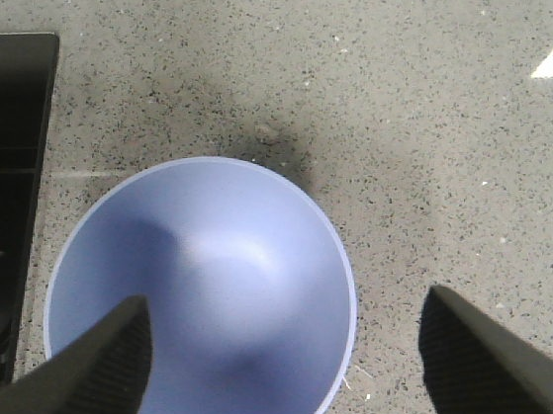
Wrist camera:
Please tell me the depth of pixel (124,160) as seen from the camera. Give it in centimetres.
approximately 33.2 centimetres

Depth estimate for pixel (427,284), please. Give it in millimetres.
approximately 298 millimetres

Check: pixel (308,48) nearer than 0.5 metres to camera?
yep

